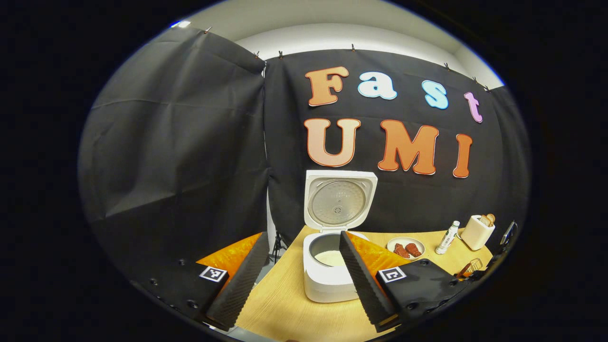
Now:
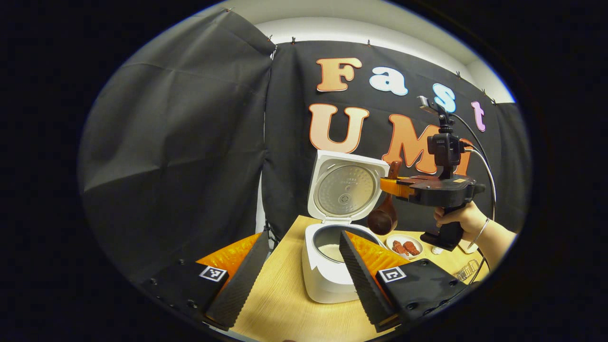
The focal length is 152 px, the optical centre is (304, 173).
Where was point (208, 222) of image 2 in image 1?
[222, 236]
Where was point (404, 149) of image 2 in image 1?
[399, 153]
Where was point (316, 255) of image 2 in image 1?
[311, 262]
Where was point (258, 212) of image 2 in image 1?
[269, 224]
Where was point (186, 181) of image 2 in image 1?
[199, 202]
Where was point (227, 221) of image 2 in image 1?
[240, 234]
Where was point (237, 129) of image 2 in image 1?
[239, 152]
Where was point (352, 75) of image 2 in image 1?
[341, 85]
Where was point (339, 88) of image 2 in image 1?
[330, 101]
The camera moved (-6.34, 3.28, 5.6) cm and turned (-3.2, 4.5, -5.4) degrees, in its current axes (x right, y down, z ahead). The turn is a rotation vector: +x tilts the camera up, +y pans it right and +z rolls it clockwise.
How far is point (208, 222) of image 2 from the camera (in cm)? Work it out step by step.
Match in image 1: (222, 236)
Lens distortion: too large to triangulate
Depth ≈ 54.9 cm
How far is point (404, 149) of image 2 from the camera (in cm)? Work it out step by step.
Match in image 1: (399, 153)
Lens distortion: too large to triangulate
Depth ≈ 65.6 cm
